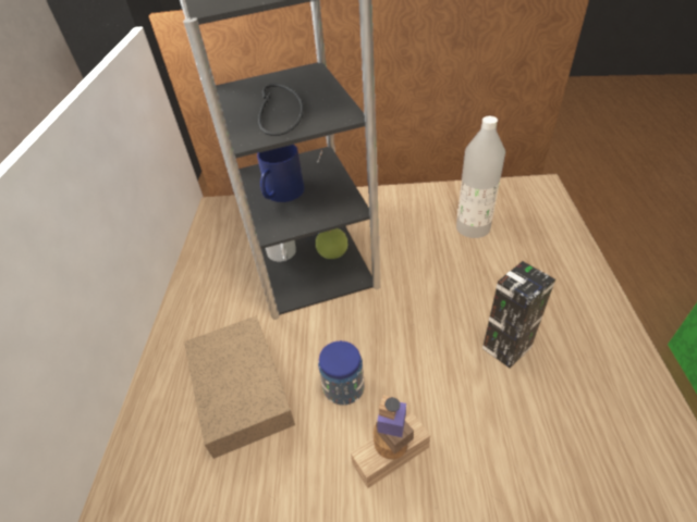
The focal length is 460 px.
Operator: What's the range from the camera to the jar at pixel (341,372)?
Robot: 83.2 cm
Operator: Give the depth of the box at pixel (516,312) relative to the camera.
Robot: 83.6 cm
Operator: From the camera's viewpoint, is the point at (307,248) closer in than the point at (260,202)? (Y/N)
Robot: N
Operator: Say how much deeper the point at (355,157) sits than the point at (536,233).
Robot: 26.7 cm
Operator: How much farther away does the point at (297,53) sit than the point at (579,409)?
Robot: 38.2 cm
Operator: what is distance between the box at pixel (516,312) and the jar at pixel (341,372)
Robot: 33.0 cm
